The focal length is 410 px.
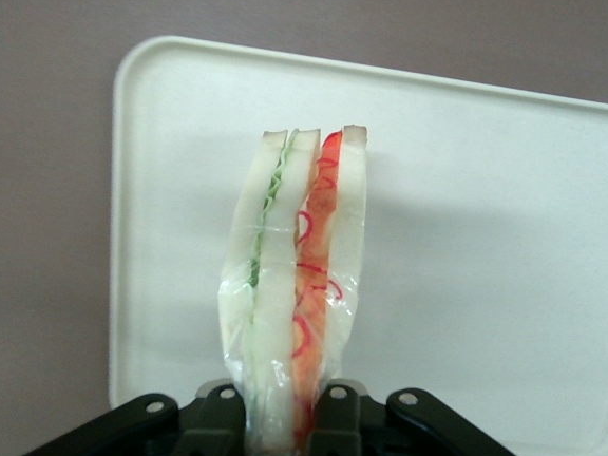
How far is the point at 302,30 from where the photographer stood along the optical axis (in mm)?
238

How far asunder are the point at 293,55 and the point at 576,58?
170mm

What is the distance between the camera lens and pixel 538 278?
27.4 cm

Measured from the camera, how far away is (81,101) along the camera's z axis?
9.81 inches

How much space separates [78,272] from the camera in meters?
0.276

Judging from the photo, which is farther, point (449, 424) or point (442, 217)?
point (442, 217)

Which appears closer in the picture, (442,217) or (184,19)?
(184,19)

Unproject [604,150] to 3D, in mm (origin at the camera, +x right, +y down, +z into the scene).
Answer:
(192, -50, 253)

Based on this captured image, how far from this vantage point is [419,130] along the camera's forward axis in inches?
9.88

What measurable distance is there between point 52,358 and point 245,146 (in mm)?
203

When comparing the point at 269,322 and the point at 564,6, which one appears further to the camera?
the point at 564,6

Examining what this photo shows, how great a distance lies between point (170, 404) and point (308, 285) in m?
0.050

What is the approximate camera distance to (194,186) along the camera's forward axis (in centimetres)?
26.0

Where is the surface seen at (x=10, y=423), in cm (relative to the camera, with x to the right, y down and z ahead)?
(-21.4, 14.3, 30.4)

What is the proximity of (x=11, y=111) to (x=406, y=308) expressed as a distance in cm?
27.8

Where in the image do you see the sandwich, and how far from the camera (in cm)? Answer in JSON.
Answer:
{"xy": [292, 279], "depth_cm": 12.1}

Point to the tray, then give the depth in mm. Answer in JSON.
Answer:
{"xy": [485, 235], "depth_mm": 267}

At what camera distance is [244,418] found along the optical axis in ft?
0.360

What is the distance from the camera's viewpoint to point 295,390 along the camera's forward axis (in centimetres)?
10.7
